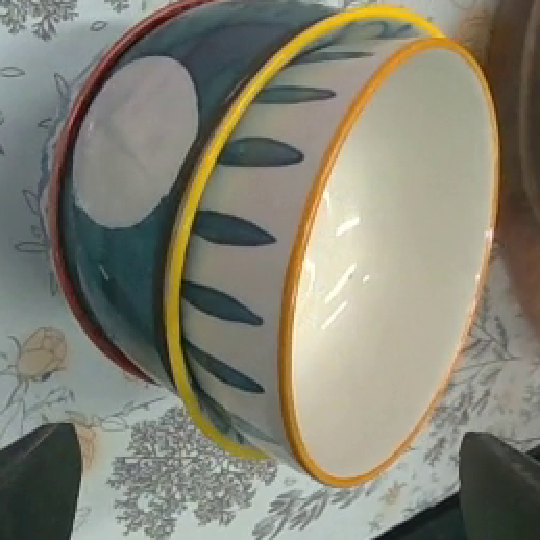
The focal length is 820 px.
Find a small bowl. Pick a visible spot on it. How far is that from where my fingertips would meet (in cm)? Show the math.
Where the fingertips would meet: pixel (265, 448), depth ~ 14.9 cm
Small bowl: pixel (334, 236), depth ~ 23.6 cm
Ahead = object depth - fingertip depth = 23.6 - 14.9 = 8.7 cm
Right of the fingertips ~ 1.9 cm
Down from the fingertips ~ -5.0 cm
Straight-line distance = sqrt(ahead**2 + right**2 + down**2) = sqrt(8.7**2 + 1.9**2 + (-5.0)**2) = 10.2 cm
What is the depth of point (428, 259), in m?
0.246
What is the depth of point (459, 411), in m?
0.449
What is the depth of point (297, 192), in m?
0.160
